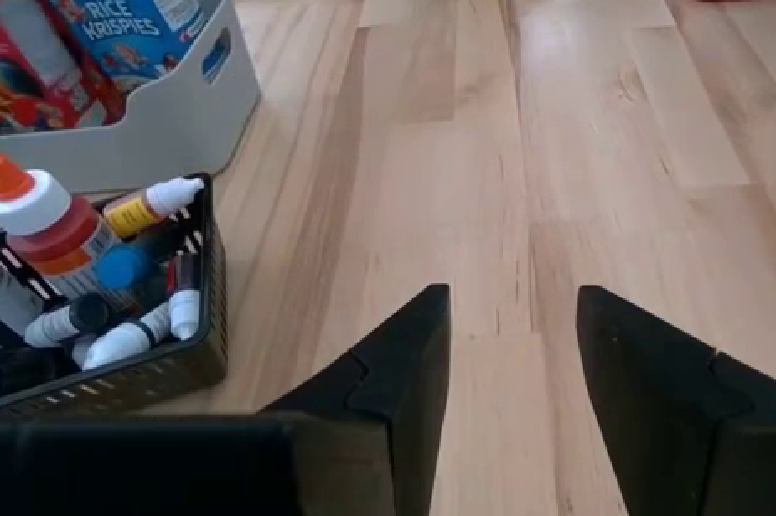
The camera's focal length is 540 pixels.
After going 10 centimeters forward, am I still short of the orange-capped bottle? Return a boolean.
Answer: true
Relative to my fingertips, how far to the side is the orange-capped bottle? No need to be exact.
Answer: left by 19 centimeters
